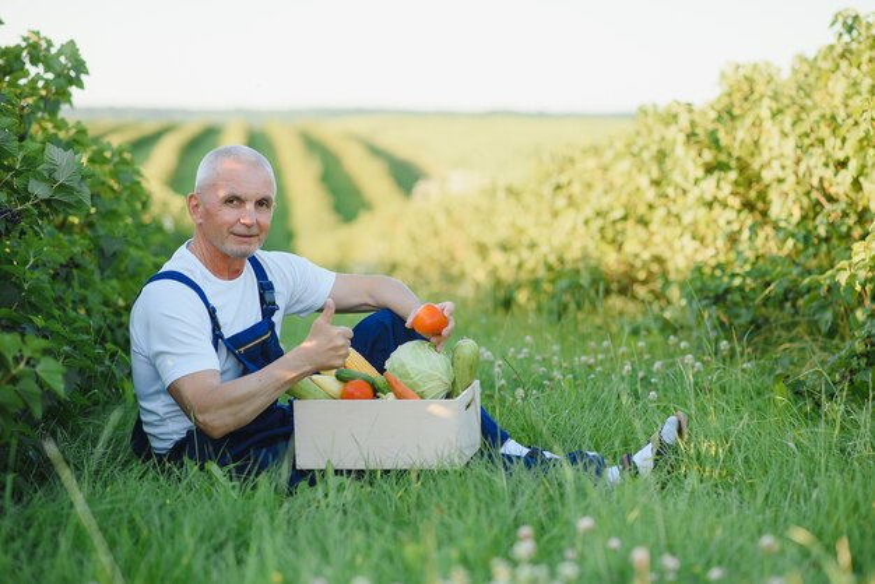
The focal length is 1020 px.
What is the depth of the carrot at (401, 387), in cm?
354.9
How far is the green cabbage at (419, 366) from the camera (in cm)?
363.3
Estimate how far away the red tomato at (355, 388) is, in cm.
355.5
